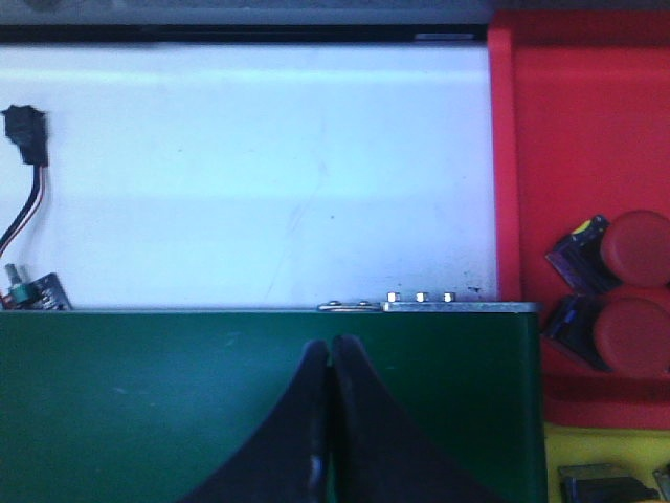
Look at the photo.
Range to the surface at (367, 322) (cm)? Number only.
25.5

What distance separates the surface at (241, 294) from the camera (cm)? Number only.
32.6

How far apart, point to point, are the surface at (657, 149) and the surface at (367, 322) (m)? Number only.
0.226

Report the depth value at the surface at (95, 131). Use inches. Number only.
13.6

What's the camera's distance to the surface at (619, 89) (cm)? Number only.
33.8

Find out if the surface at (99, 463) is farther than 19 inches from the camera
No

